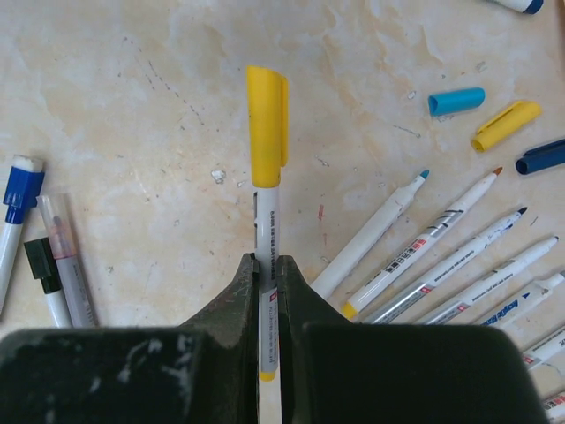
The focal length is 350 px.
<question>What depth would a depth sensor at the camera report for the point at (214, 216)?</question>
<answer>8.5 inches from the camera.</answer>
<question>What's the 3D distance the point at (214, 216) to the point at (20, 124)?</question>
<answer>They're about 5.1 inches apart.</answer>
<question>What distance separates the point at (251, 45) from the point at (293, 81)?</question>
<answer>Just about 1.3 inches.</answer>
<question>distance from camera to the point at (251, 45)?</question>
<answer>Roughly 8.2 inches.</answer>
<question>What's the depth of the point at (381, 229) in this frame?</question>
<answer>8.4 inches from the camera.</answer>
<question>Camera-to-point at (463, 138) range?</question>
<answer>Its depth is about 8.6 inches.</answer>
